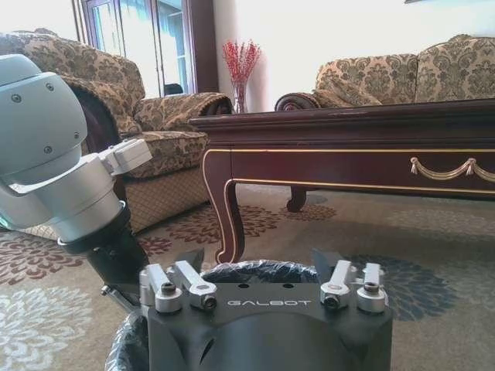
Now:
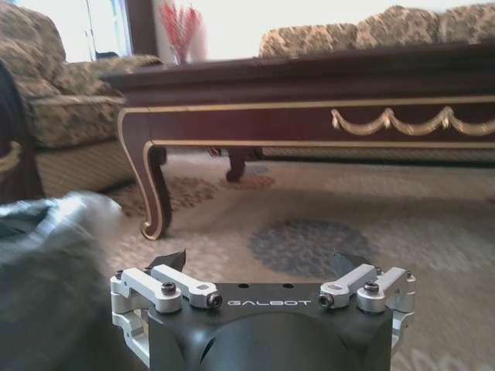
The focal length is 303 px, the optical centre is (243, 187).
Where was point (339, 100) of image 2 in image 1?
[419, 148]
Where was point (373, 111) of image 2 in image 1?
[454, 158]
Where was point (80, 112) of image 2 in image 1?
[162, 147]
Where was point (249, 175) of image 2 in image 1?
[309, 205]
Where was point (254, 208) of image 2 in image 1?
[318, 240]
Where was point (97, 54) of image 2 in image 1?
[164, 87]
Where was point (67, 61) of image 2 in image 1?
[145, 98]
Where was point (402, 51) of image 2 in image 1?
[488, 104]
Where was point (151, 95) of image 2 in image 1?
[234, 137]
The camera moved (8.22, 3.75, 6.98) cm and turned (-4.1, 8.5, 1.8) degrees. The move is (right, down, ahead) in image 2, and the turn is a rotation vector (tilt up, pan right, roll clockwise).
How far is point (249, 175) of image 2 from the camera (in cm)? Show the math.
In image 1: (309, 205)
Lens distortion: small
With the camera's turn undone = (309, 205) rotated by (4.1, -8.5, -1.8) degrees = (263, 182)
Shift in x = 263 − 249 = 14 px
Pixels from centre = 263 − 243 = 20 px
Depth = (focal length × move right − pixels from centre × move ahead) ÷ shift = (303 × 8.22 − 20 × 6.98) ÷ 14 = (2490.66 − 139.6) ÷ 14 = 2351.06 ÷ 14 = 167.9 cm
